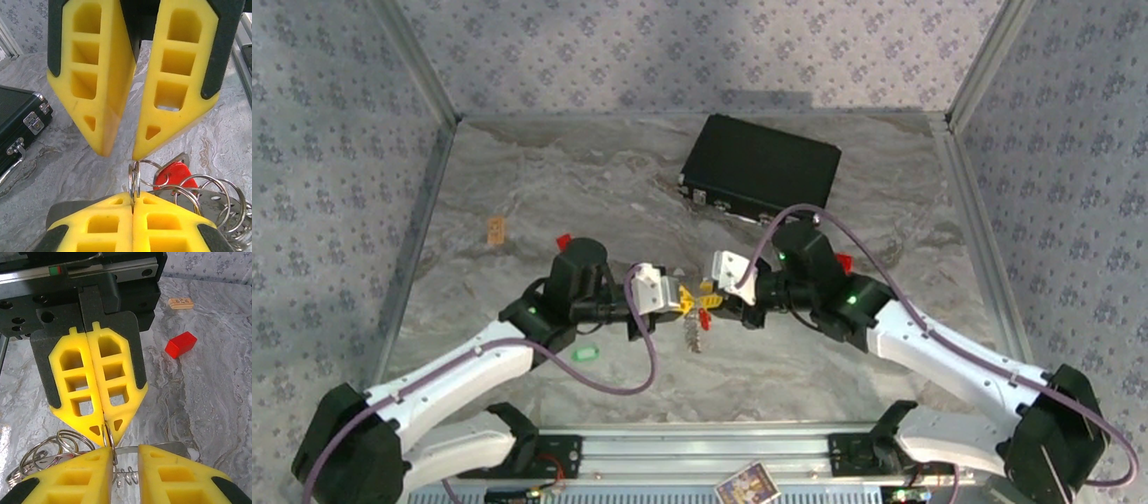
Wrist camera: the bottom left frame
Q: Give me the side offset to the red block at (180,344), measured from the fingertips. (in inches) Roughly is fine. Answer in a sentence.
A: The lateral shift required before the jaws line up with the red block at (180,344) is 4 in right.
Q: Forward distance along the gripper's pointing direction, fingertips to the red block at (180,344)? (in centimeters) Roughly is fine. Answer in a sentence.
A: Counting only the direction the gripper points, the red block at (180,344) is ahead of the jaw tips by 33 cm.
